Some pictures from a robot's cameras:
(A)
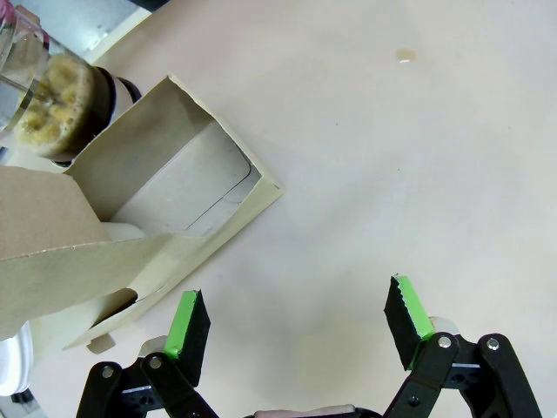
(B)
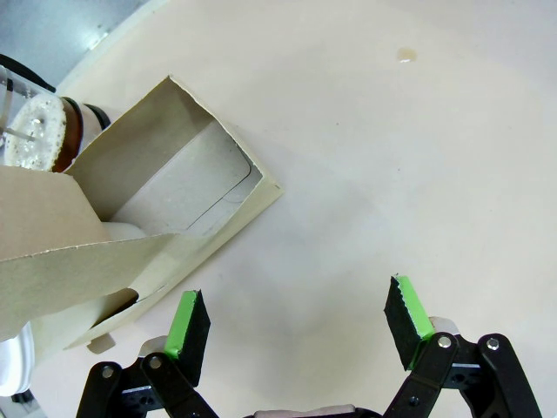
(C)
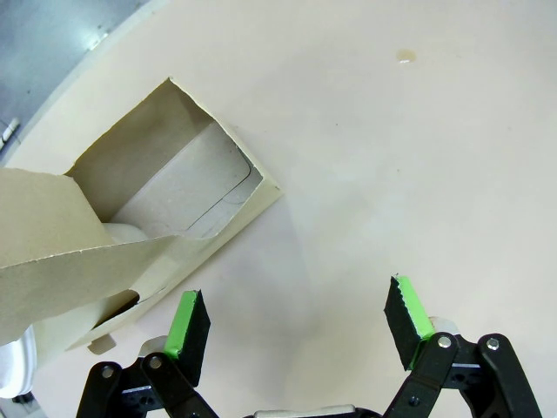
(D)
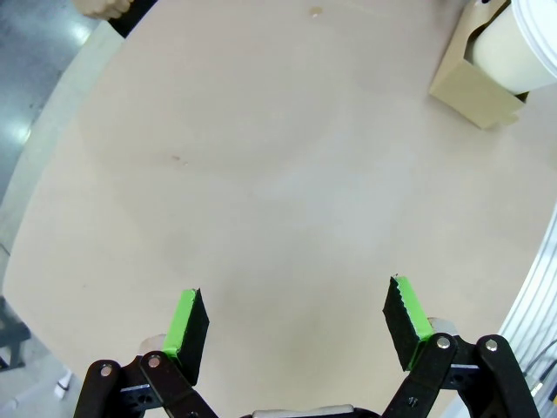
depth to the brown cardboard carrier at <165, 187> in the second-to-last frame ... 258 millimetres
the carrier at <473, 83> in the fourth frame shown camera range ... 251 millimetres
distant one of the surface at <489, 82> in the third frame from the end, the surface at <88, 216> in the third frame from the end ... the surface at <489, 82> in the third frame from the end
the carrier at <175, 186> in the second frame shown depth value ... 256 millimetres
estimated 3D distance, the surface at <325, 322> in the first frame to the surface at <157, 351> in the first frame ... 163 millimetres
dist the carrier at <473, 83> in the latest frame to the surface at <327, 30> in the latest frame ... 181 millimetres
